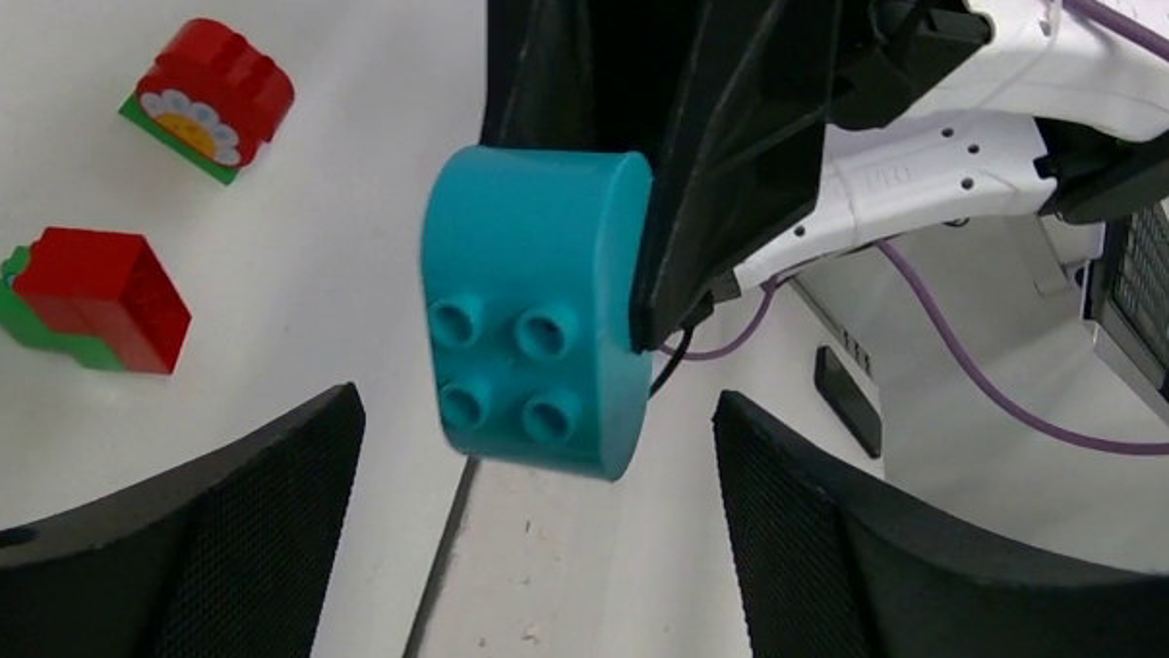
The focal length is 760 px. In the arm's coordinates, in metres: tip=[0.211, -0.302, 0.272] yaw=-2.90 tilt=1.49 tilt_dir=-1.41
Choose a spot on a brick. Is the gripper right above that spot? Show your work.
Brick: pixel (533, 314)
Going straight down, the gripper lands at: (534, 402)
Offset right in the image ≈ -0.024 m
Offset up in the image ≈ -0.003 m
Image right, in the arm's axes = (cos(yaw), sin(yaw)) = (cos(-2.90), sin(-2.90)) = (-0.971, -0.239)
Image up, in the arm's axes = (-sin(yaw), cos(yaw)) = (0.239, -0.971)
Move = offset right × image right + offset up × image up = -0.024 × (-0.971, -0.239) + (-0.003) × (0.239, -0.971) = (0.023, 0.009) m
Goal = tip + move = (0.211, -0.302) + (0.023, 0.009) = (0.234, -0.293) m
Length of the move = √(0.023² + 0.009²) = 0.025 m
Lined up (within 0.02 m)? 0.025 ≥ 0.02, so no
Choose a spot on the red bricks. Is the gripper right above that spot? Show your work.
Red bricks: pixel (89, 299)
Going straight down, the gripper lands at: (534, 402)
Offset right in the image ≈ -0.055 m
Offset up in the image ≈ 0.090 m
Image right, in the arm's axes = (cos(yaw), sin(yaw)) = (cos(-2.90), sin(-2.90)) = (-0.971, -0.239)
Image up, in the arm's axes = (-sin(yaw), cos(yaw)) = (0.239, -0.971)
Move = offset right × image right + offset up × image up = -0.055 × (-0.971, -0.239) + 0.090 × (0.239, -0.971) = (0.075, -0.074) m
Goal = tip + move = (0.211, -0.302) + (0.075, -0.074) = (0.286, -0.376) m
Length of the move = √(0.075² + (-0.074)²) = 0.105 m
Lined up (within 0.02 m)? 0.105 ≥ 0.02, so no
